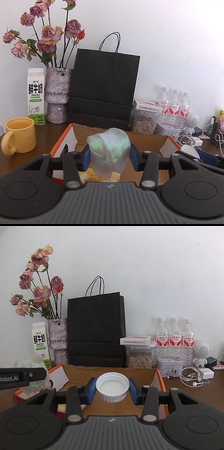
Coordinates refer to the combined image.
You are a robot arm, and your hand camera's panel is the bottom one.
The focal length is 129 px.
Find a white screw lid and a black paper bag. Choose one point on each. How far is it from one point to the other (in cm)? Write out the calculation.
White screw lid: at (112, 387), depth: about 12.8 cm
Black paper bag: at (95, 329), depth: about 52.1 cm
Offset across the image: about 14.2 cm
Depth offset = 52.1 - 12.8 = 39.3 cm
Total distance = sqrt(offset across the image^2 + depth offset^2) = sqrt(14.2^2 + 39.3^2) = 41.8 cm
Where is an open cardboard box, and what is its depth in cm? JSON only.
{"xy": [76, 375], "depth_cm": 43.2}
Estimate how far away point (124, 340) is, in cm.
43.7
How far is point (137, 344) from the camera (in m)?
0.424
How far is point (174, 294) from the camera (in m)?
0.506
